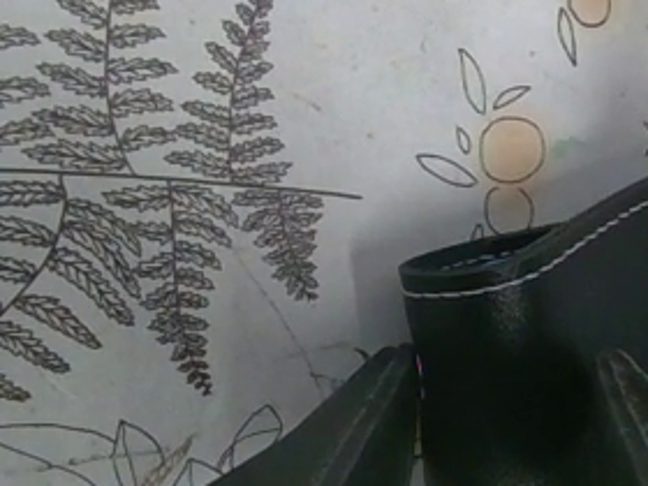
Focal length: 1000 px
Prompt: What's the depth to pixel (216, 133)?
Response: Approximately 138 mm

Prompt: Measure pixel (200, 366) to pixel (216, 133), straight line.
Response: Approximately 31 mm

Prompt: Tell me: pixel (554, 248) or pixel (619, 396), which is nearer the camera?
Response: Pixel (619, 396)

Prompt: Which is nearest the camera out of pixel (591, 91) and pixel (186, 232)?
Response: Pixel (186, 232)

